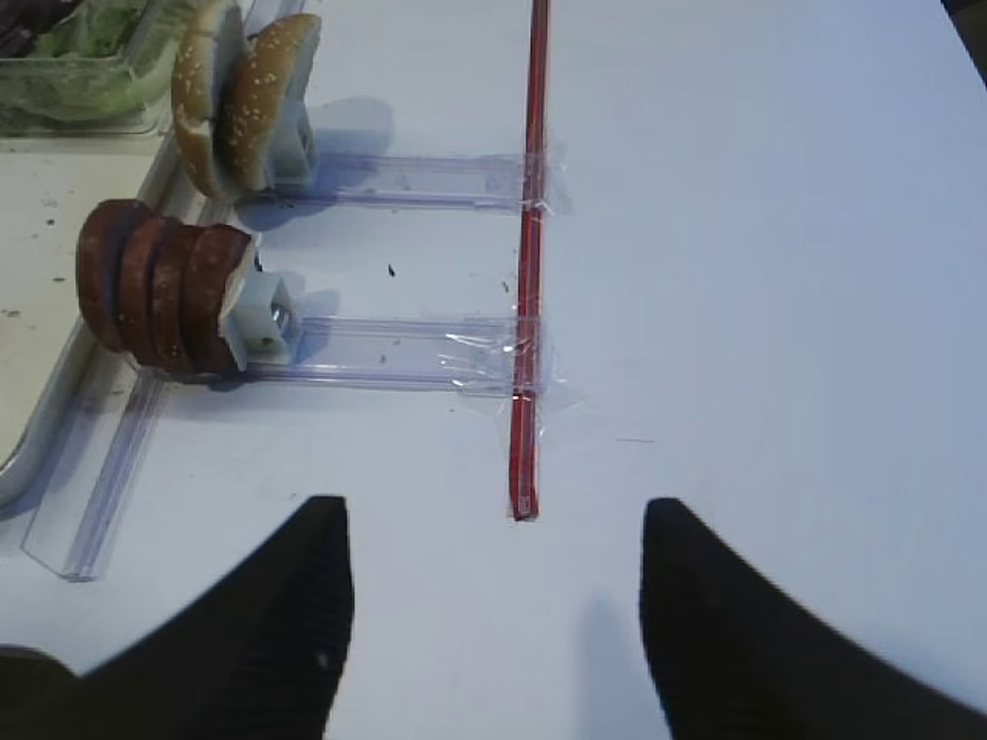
sideways move to the red strip: 0.018 m right
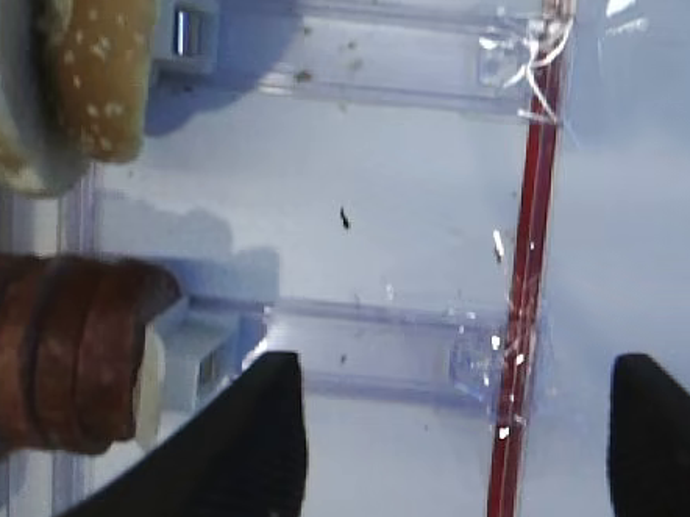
sideways move to the red strip: 0.019 m right
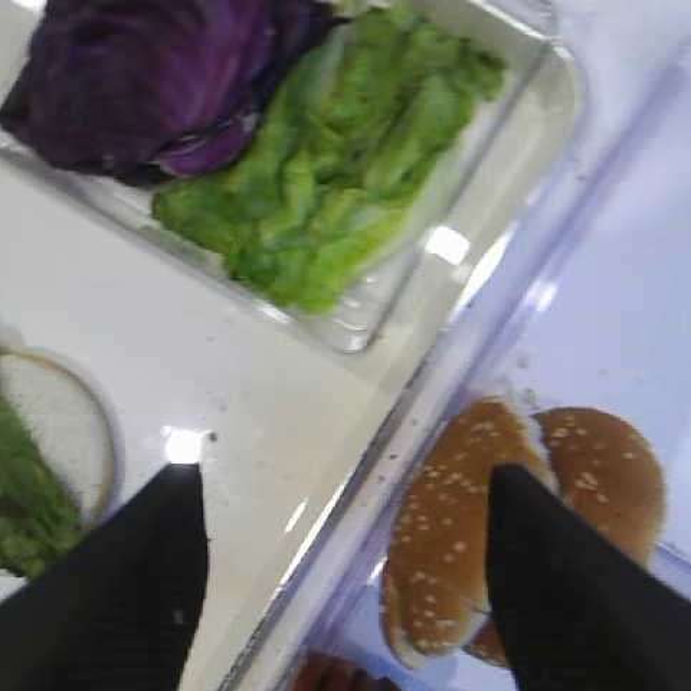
sideways move to the cabbage at pixel (140, 92): 0.074 m left
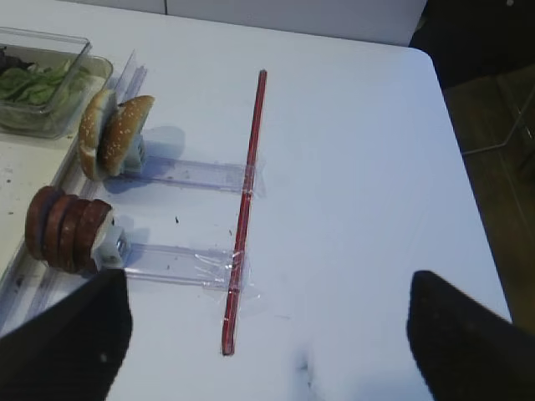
sideways move to the red strip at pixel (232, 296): 0.033 m left
